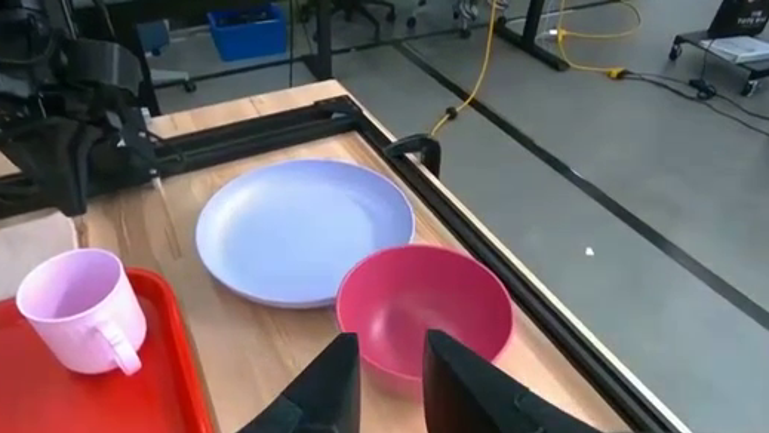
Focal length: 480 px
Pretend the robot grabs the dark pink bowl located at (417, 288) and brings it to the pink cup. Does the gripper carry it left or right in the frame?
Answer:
left
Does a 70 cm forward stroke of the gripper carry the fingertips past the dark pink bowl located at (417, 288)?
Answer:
yes
